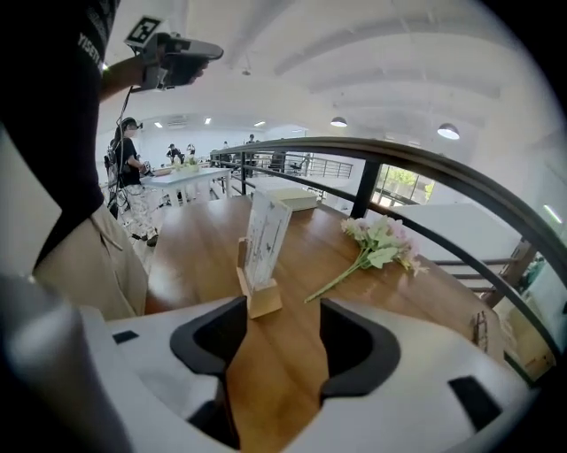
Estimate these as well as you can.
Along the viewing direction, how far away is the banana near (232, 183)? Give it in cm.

Can't see any banana.

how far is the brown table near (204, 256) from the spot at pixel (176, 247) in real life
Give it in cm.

8.5 cm.

